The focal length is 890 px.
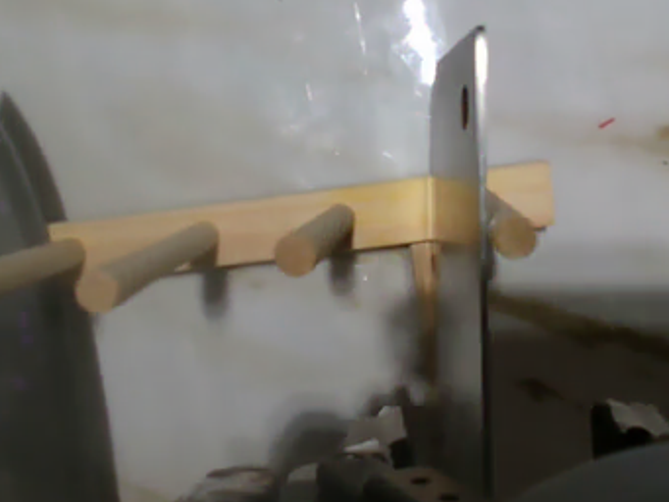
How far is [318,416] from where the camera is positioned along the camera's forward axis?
29.3 cm

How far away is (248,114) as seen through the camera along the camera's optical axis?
0.287 m

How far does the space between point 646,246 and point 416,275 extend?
0.239 feet

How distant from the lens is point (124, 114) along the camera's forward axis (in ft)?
0.953

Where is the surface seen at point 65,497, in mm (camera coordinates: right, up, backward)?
(-82, -75, -273)

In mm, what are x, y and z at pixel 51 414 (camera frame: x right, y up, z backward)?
(-85, -49, -270)

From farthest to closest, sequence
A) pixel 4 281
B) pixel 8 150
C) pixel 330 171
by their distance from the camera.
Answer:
1. pixel 330 171
2. pixel 8 150
3. pixel 4 281

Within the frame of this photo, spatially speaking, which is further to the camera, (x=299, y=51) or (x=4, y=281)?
(x=299, y=51)

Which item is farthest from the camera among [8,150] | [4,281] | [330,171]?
[330,171]

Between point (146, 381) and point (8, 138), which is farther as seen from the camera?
point (146, 381)

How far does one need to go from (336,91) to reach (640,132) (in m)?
0.096

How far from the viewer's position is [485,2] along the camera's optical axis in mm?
277

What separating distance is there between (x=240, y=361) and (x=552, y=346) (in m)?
0.101

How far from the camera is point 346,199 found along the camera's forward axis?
0.874 ft

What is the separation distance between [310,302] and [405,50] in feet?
0.285

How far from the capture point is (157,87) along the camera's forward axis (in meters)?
0.289

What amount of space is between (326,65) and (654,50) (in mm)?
102

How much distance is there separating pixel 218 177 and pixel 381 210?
0.191ft

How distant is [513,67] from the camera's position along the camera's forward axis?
0.278m

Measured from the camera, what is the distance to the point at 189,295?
11.49 inches

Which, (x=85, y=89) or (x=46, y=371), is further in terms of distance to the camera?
(x=85, y=89)

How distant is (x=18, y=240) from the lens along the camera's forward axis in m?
0.262

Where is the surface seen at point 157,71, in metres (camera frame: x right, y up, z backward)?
(-0.057, 0.058, -0.288)
